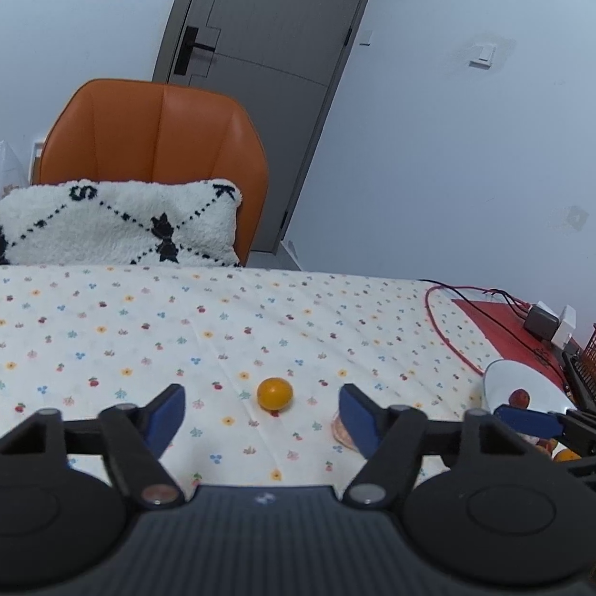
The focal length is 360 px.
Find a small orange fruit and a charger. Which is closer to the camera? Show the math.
Small orange fruit: pixel (274, 393), depth ≈ 24.2 cm
Charger: pixel (547, 319), depth ≈ 49.4 cm
Comparison: 24.2 < 49.4
Closer to the camera: small orange fruit
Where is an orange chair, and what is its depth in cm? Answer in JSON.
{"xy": [154, 131], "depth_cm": 65.6}
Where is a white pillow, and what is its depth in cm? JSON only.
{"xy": [116, 222], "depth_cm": 56.2}
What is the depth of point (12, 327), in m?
0.23
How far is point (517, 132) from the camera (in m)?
0.75
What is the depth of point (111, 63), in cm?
115.7
